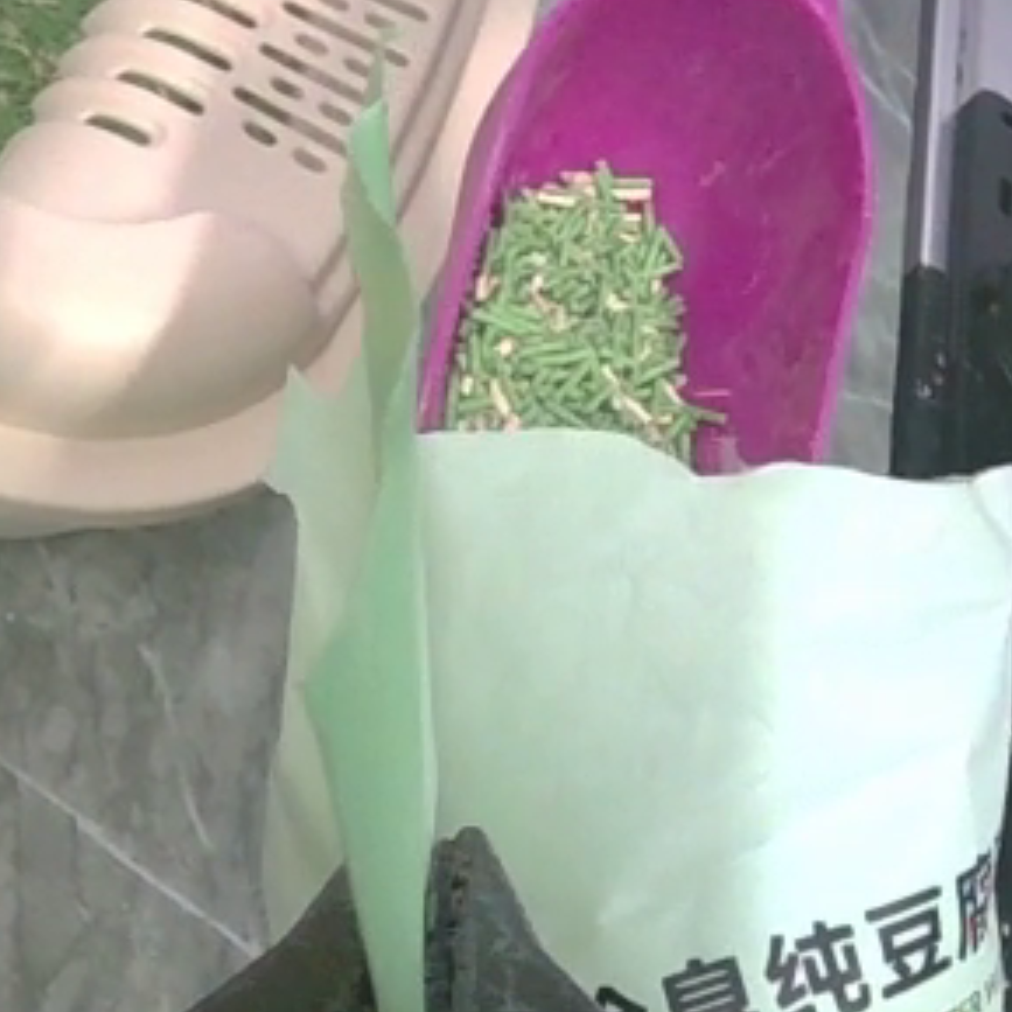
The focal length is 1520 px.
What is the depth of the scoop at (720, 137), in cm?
22.6
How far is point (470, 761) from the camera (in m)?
0.17
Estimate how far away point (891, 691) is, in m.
0.17
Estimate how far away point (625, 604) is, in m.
0.17
